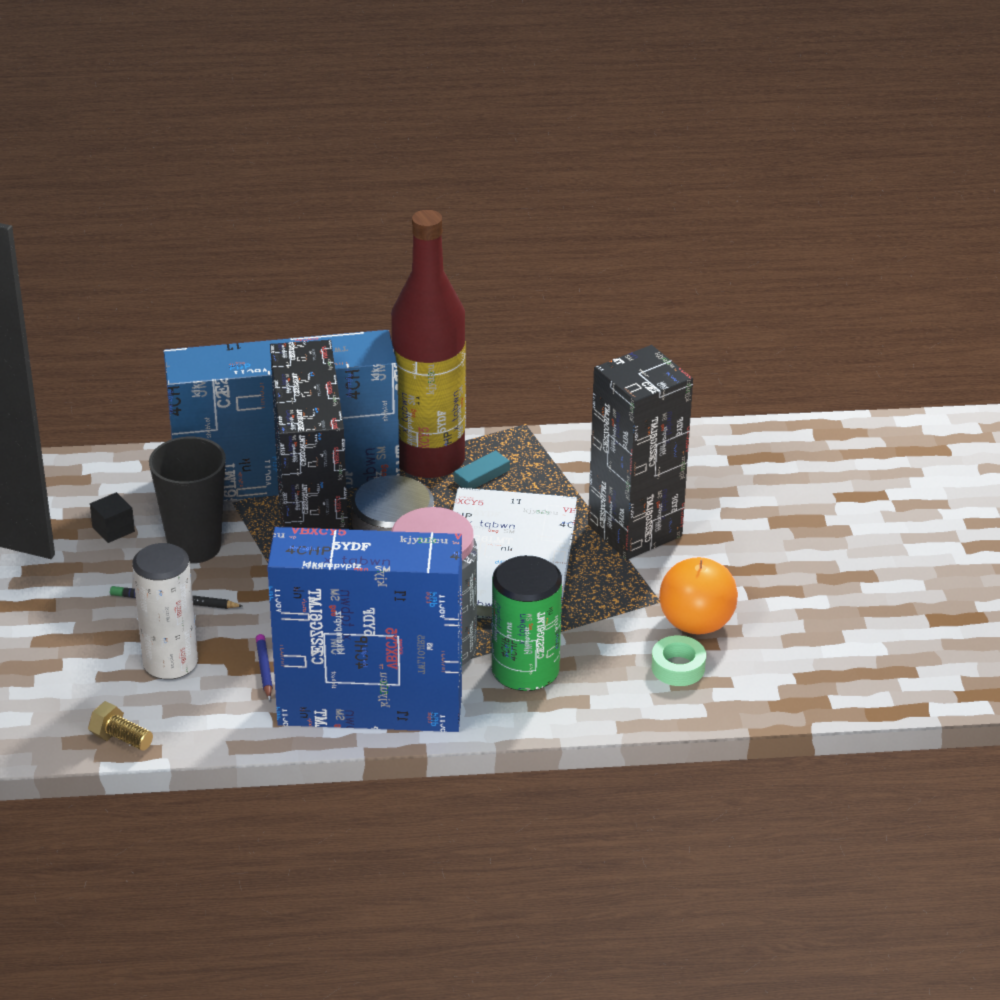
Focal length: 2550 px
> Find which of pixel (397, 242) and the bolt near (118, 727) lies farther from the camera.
pixel (397, 242)
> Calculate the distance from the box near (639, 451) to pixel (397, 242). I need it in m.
1.85 m
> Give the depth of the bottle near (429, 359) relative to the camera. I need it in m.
2.61 m
